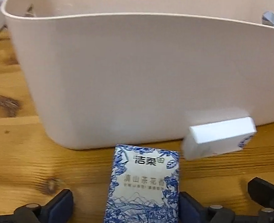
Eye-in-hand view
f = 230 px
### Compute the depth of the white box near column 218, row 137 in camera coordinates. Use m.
about 0.163 m

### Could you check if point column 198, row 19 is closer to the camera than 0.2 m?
yep

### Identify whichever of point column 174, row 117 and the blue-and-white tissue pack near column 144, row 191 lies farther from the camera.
point column 174, row 117

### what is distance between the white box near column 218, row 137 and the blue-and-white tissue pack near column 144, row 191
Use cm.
about 7.0 cm

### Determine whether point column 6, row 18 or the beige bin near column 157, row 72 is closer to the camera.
point column 6, row 18

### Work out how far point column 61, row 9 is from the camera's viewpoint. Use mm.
about 248 mm

